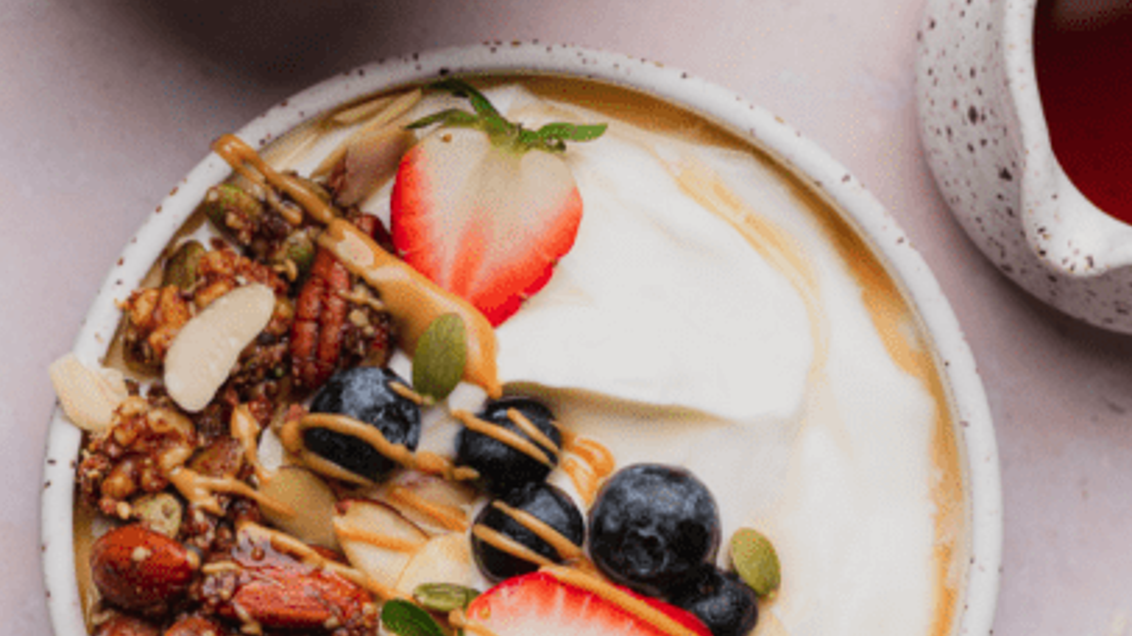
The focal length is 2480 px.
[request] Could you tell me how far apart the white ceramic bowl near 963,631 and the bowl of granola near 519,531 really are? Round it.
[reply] 7cm
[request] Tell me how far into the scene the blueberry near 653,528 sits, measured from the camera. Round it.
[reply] 37cm
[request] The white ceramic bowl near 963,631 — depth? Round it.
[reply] 39cm
